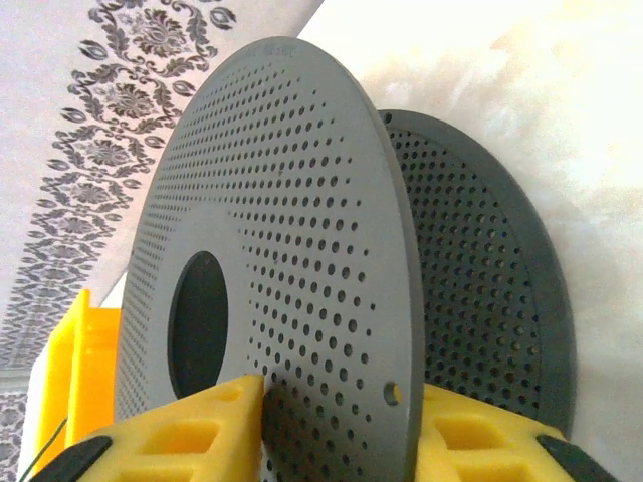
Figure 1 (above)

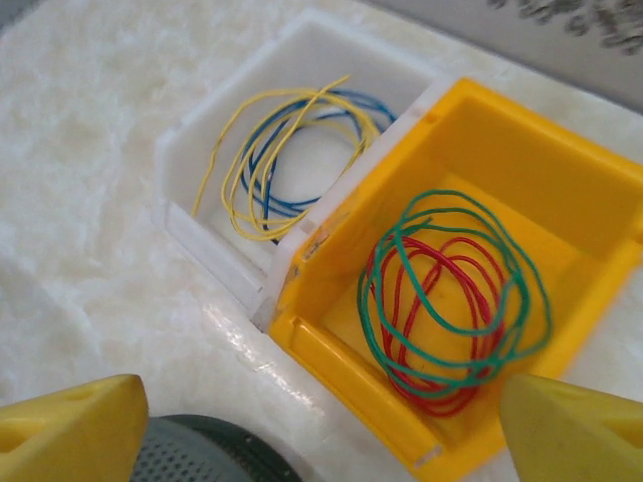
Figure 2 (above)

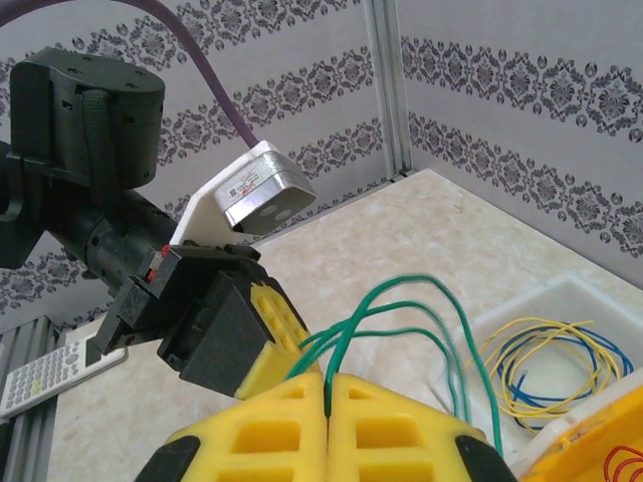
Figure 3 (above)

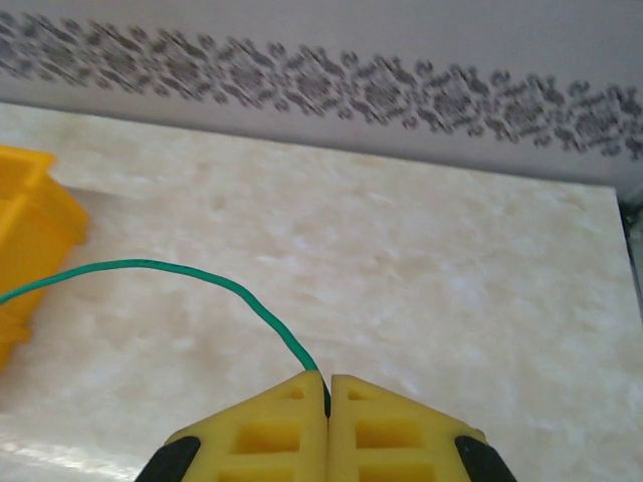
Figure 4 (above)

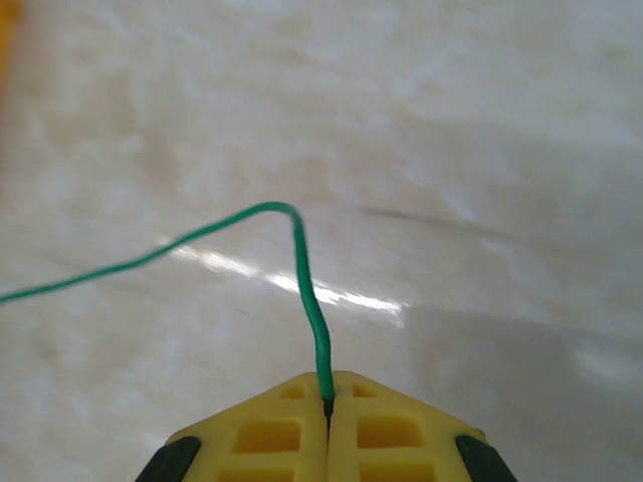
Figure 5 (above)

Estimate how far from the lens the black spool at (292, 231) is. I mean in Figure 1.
9.6 centimeters

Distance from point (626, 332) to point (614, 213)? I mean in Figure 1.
3.1 centimeters

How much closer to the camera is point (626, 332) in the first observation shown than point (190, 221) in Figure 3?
11.4 centimeters

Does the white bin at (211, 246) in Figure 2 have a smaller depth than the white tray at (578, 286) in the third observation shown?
yes

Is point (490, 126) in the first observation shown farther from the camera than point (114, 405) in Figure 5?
no

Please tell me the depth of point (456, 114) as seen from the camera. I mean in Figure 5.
15.9 centimeters

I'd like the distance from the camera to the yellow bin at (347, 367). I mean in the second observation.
20.4 centimeters

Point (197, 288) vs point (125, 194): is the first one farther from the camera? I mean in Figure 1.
no

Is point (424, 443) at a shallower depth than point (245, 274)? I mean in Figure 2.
yes

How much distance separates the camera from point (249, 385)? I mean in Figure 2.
25.3 centimeters

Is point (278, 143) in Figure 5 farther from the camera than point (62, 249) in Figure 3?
no

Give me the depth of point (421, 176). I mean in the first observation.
14.5 centimeters

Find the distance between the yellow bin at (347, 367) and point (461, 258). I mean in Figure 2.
10.2 centimeters

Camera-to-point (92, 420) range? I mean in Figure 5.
21.6 centimeters

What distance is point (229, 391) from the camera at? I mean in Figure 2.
25.3 centimeters

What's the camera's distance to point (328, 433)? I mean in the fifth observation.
6.6 centimeters

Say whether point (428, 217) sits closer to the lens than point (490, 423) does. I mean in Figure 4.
no

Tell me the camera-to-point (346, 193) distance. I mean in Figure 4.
37.3 centimeters

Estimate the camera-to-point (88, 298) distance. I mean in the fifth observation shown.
22.2 centimeters

